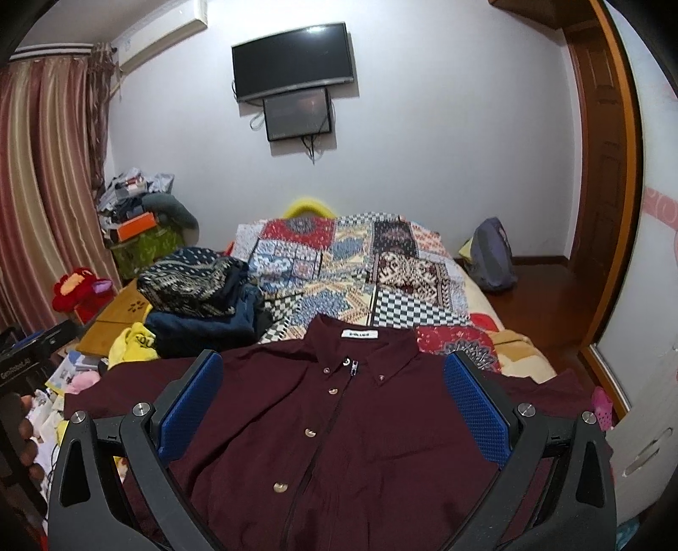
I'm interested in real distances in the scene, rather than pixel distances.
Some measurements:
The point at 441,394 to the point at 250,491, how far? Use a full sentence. In the real scene, the point at 441,394 and the point at 250,491 are separated by 28.3 centimeters, point to point.
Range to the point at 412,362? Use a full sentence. The camera sees the point at 412,362 at a depth of 40.6 centimeters.
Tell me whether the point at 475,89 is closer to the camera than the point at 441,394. No.
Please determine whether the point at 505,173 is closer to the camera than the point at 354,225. No.
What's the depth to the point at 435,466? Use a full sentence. Along the camera's viewing axis, the point at 435,466 is 21.5 centimeters out.
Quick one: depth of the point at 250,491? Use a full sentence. As far as I can tell, the point at 250,491 is 17.4 centimeters from the camera.
